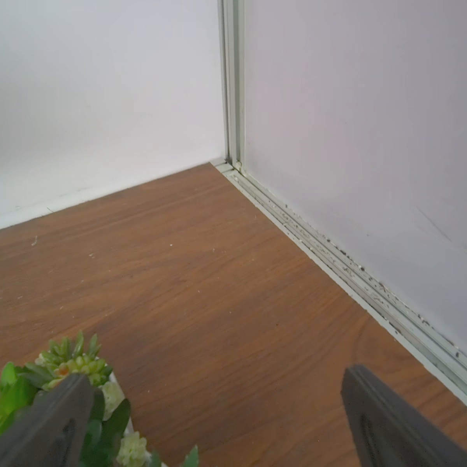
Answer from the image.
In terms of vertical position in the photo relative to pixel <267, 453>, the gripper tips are further up.
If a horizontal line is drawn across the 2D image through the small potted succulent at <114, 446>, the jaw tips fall above it.
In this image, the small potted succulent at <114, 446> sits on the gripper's left.
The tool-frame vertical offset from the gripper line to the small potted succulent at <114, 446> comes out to 0.067 m down.
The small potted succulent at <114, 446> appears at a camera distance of 0.138 m.
